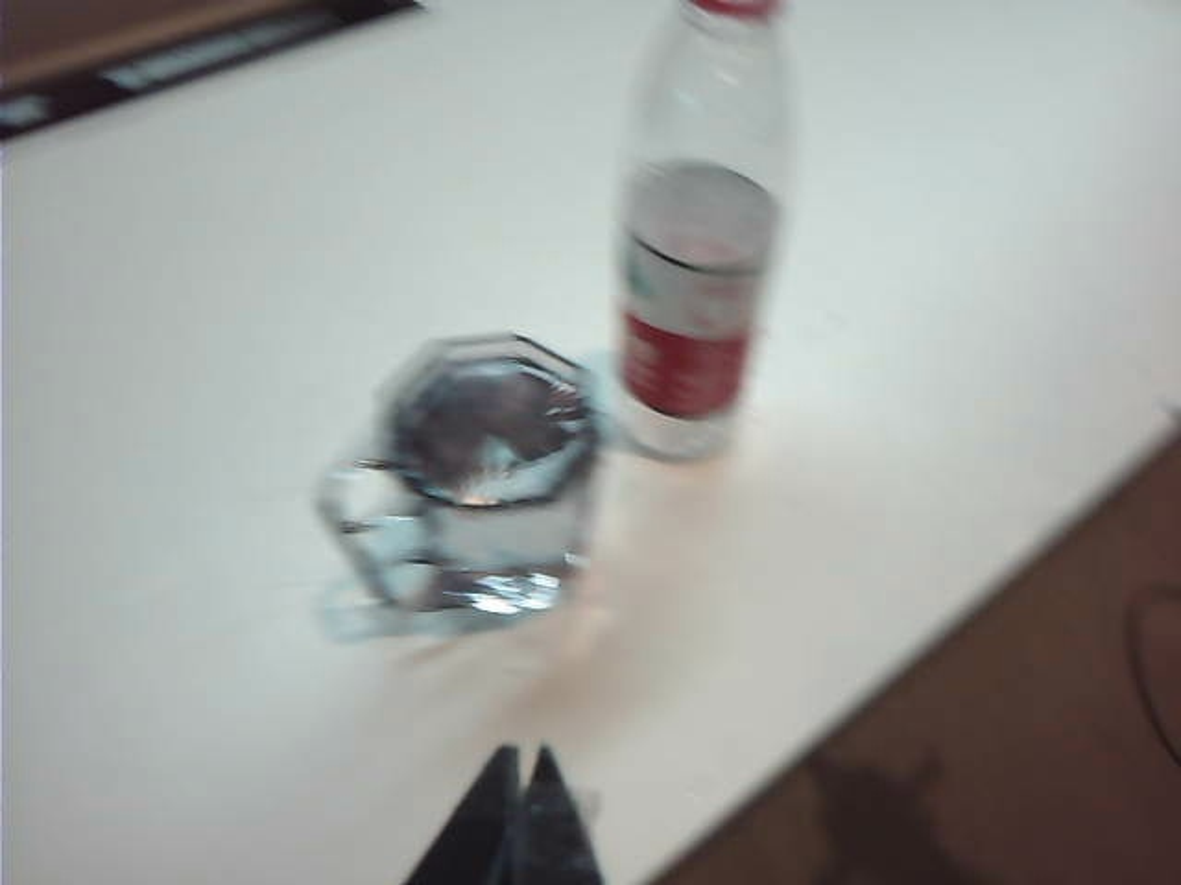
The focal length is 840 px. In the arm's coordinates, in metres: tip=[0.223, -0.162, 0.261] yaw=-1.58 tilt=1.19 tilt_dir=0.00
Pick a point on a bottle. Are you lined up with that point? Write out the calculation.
Bottle: pixel (707, 152)
Where the gripper would land if it went straight down: below the image
Error right in the image ≈ 0.041 m
Error up in the image ≈ 0.237 m
Image right, in the arm's axes = (cos(yaw), sin(yaw)) = (cos(-1.58), sin(-1.58)) = (-0.009, -1.000)
Image up, in the arm's axes = (-sin(yaw), cos(yaw)) = (1.000, -0.009)
Move = error right × image right + error up × image up = 0.041 × (-0.009, -1.000) + 0.237 × (1.000, -0.009) = (0.237, -0.043) m
Goal = tip + move = (0.223, -0.162) + (0.237, -0.043) = (0.460, -0.205) m
Distance to move = √(0.237² + (-0.043)²) = 0.241 m
Lined up (within 0.02 m)? 0.241 ≥ 0.02, so no
